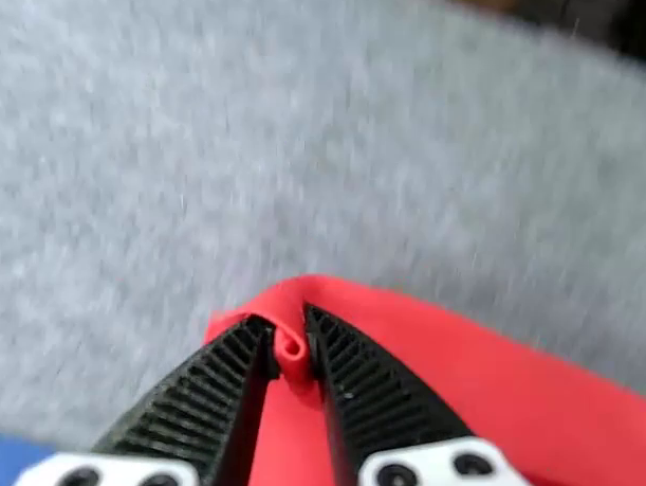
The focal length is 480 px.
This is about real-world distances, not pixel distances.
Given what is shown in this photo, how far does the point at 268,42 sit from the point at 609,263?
208 millimetres

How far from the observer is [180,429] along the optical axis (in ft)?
0.279

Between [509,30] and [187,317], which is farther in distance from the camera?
[509,30]

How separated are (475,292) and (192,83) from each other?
0.180 metres

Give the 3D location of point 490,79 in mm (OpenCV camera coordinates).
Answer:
(89, -87, 259)

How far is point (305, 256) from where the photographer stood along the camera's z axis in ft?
0.758

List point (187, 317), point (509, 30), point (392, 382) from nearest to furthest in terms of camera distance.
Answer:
point (392, 382), point (187, 317), point (509, 30)

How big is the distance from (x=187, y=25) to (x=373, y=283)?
0.174 metres

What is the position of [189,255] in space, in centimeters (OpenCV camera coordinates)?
(-6.4, 0.6, 23.0)

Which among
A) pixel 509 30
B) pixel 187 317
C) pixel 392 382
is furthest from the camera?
pixel 509 30

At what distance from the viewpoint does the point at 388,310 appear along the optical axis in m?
0.193

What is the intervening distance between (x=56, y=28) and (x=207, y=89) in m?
0.094

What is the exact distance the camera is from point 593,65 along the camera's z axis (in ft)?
0.851

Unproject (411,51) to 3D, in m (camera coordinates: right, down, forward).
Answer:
(0.048, -0.104, 0.262)

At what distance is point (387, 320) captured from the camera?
7.56 inches

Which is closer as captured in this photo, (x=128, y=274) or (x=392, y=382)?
(x=392, y=382)

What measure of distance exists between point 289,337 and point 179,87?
18.4 cm

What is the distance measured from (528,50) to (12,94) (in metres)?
0.278

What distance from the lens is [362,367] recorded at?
103 mm

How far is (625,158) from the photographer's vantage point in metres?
0.245

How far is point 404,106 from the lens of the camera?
254mm

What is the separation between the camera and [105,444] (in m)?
0.081
